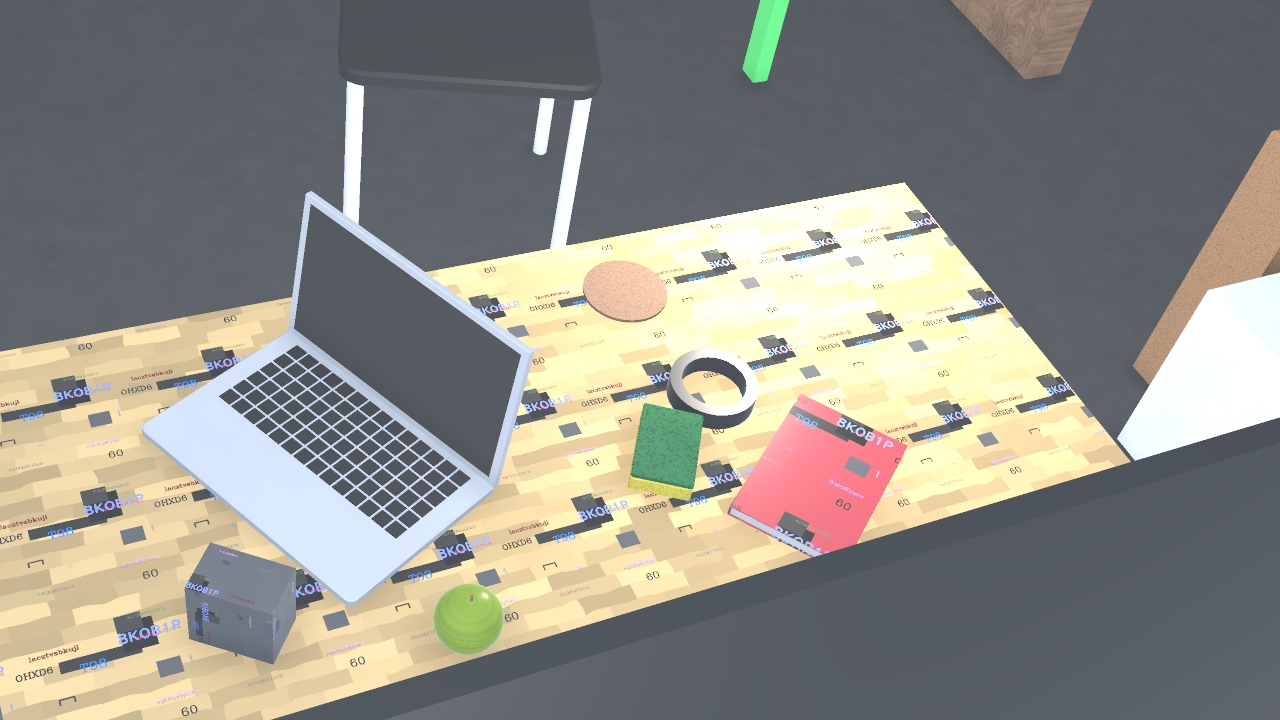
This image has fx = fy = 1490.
1. Which has the lower depth value, the surface at (790, 503) or the box seen at (241, 603)?
[A] the surface at (790, 503)
[B] the box seen at (241, 603)
[B]
2. How far away from the viewer does the laptop seen at (356, 412) sit?
[A] 1.61 m
[B] 3.20 m
[A]
3. What depth does the camera see the book seen at (818, 479) at?
[A] 1.65 m
[B] 2.43 m
[A]
4. What distance separates the surface at (1205, 273) from the camera?
[A] 5.88 m
[B] 2.71 m
[B]
5. Determine whether the surface at (203, 619) is located at a distance greater than 2.9 m from the camera.
[A] Yes
[B] No
[B]
6. the depth at the surface at (1111, 106)?
[A] 1.93 m
[B] 6.56 m
[C] 12.09 m
[D] 3.56 m
[D]
